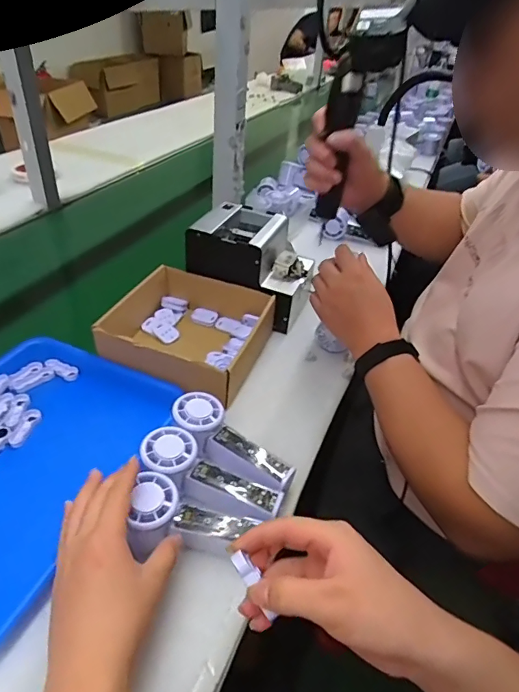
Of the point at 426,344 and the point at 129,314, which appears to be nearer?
the point at 426,344

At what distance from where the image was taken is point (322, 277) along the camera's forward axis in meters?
0.596

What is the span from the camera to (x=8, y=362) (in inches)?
23.04

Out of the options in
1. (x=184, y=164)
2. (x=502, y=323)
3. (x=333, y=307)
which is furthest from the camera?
(x=184, y=164)

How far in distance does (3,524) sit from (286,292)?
469 millimetres

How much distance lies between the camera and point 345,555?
0.315 metres

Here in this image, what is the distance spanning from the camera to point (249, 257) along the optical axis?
2.192 ft

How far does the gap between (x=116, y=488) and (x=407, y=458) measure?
29.0cm

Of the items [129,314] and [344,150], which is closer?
[344,150]

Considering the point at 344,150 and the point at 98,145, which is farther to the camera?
the point at 98,145

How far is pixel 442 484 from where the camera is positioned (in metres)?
0.430

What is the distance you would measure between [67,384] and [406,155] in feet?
3.879

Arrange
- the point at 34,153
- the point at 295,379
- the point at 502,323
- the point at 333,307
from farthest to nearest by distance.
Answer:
the point at 34,153, the point at 295,379, the point at 333,307, the point at 502,323

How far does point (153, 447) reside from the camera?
0.460 metres

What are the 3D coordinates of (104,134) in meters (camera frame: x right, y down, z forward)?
(-0.453, -0.618, 1.302)

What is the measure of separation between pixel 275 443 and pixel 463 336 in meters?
0.263

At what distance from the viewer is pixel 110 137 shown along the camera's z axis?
1.307 meters

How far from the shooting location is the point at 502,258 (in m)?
0.518

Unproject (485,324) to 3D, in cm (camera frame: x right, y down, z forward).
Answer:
(24.0, -2.3, 47.3)

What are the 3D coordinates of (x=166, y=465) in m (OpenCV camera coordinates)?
(-0.094, 0.120, 0.450)

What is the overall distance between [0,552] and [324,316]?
441mm

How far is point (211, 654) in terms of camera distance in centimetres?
37.3

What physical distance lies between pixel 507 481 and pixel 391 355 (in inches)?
7.37
